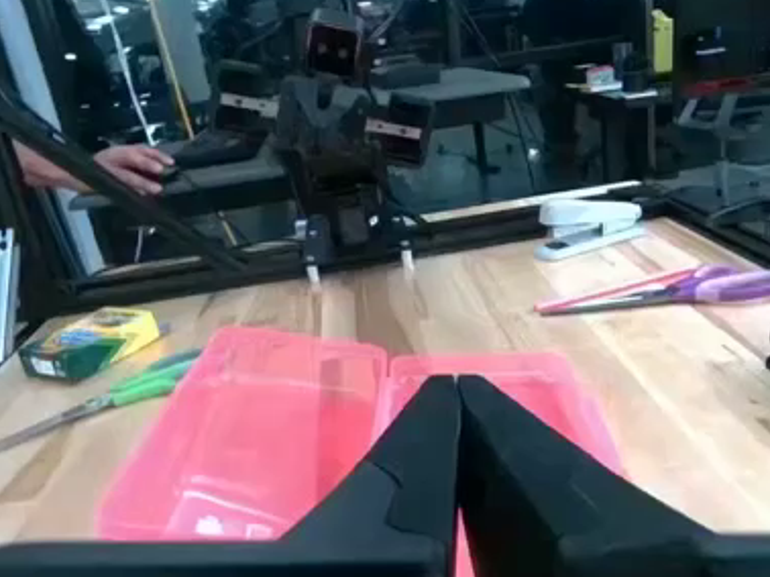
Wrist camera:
In the left-right direction, the pink tray near <190, 480> is displaced from the claw by 123 mm to the left.
Along the gripper's pointing direction, the pink tray near <190, 480> lies ahead of the fingertips by 196 mm.
The gripper, to aim squarely at the pink tray near <190, 480>, must move in the image down.
